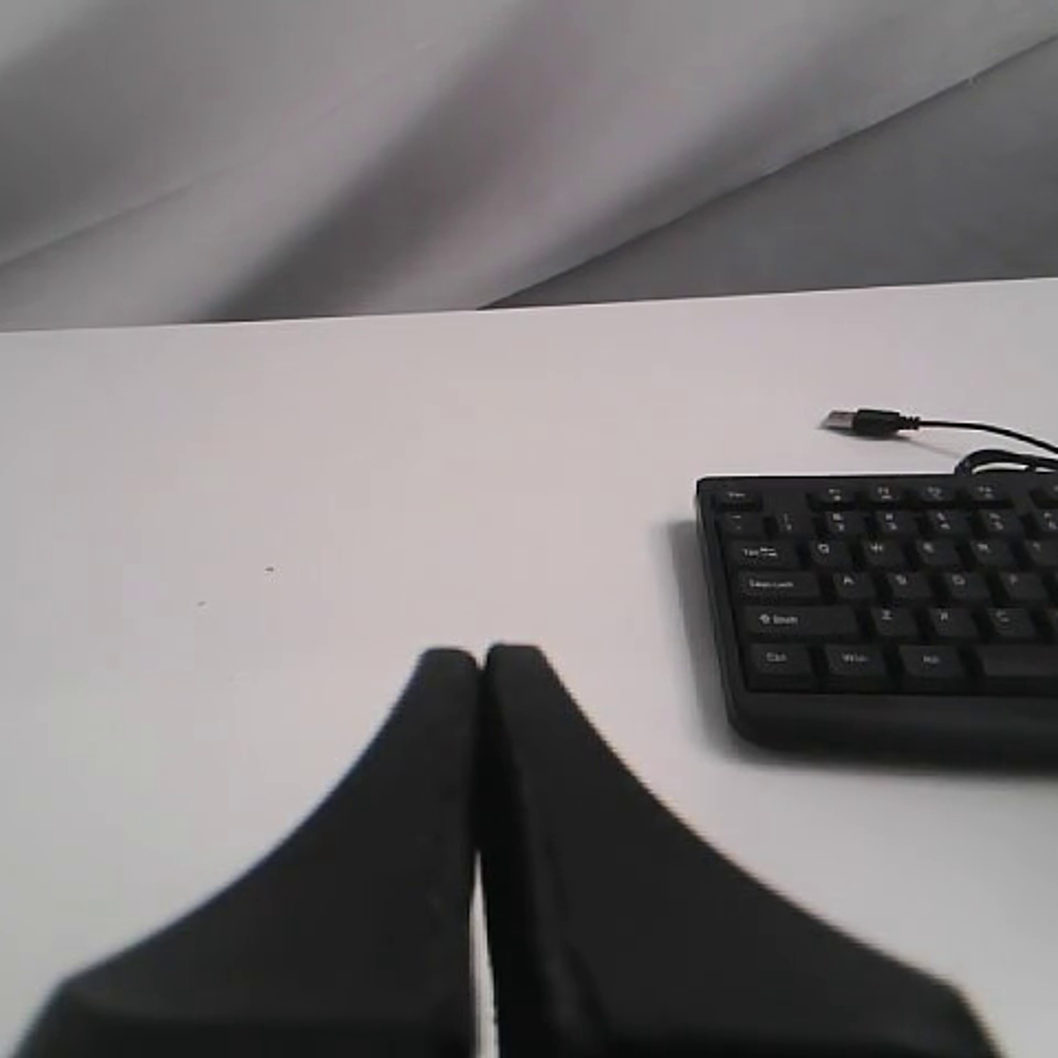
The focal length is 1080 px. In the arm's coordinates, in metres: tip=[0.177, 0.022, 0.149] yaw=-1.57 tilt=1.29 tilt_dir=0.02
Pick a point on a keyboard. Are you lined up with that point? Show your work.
Keyboard: at (964, 620)
Going straight down, the gripper lands: below the picture
Gap right in the picture ≈ 0.153 m
Gap up in the picture ≈ 0.188 m
Picture right, in the arm's axes = (cos(yaw), sin(yaw)) = (cos(-1.57), sin(-1.57)) = (0.001, -1.000)
Picture up, in the arm's axes = (-sin(yaw), cos(yaw)) = (1.000, 0.001)
Move = gap right × picture right + gap up × picture up = 0.153 × (0.001, -1.000) + 0.188 × (1.000, 0.001) = (0.188, -0.153) m
Goal = tip + move = (0.177, 0.022) + (0.188, -0.153) = (0.365, -0.131) m
Distance to move = √(0.188² + (-0.153)²) = 0.242 m
Lined up (within 0.02 m)? 0.242 ≥ 0.02, so no
